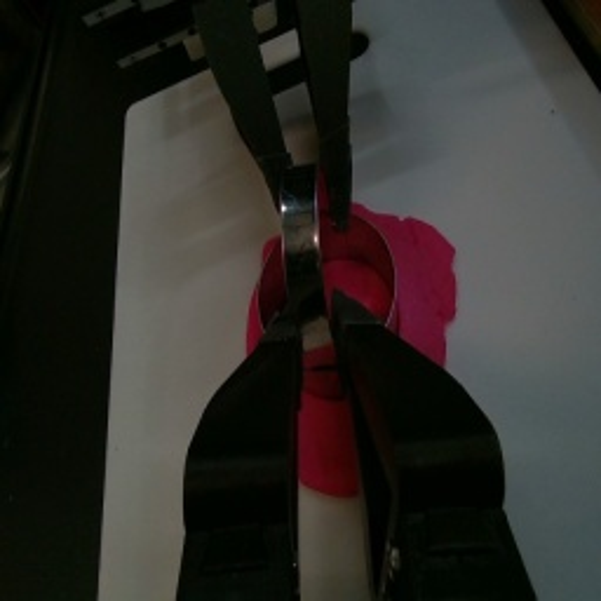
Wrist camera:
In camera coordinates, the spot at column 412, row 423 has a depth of 78 millimetres.
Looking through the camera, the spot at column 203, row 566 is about 66 millimetres away.
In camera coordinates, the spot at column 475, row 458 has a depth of 71 millimetres.
